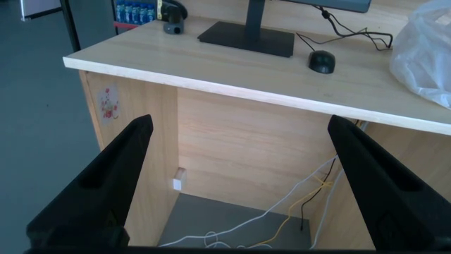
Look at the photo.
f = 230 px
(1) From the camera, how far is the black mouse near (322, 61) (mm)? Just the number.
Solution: 447
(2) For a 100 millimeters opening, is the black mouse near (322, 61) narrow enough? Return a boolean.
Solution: true
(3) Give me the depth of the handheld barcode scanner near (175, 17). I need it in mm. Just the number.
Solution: 554
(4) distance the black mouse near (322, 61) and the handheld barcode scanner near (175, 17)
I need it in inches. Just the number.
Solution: 14.2
